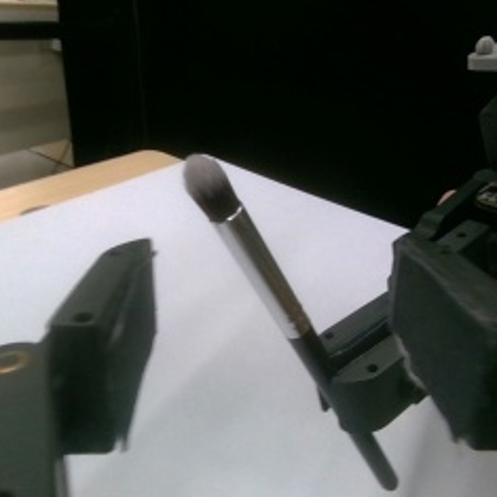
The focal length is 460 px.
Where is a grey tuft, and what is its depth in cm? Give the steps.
Location: (206, 182)
Edges: (191, 155), (225, 218)
Size in pixels = √((225 − 191)² + (218 − 155)²) = 72 px
True size ≈ 1.4 cm
Depth = focal length × true size ÷ size in pixels = 460 × 1.4 ÷ 72 = 8.9 cm
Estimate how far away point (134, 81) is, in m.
1.437
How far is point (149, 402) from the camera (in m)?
0.274
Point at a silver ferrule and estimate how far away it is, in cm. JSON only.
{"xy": [237, 231], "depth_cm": 9.3}
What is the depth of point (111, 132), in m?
1.480
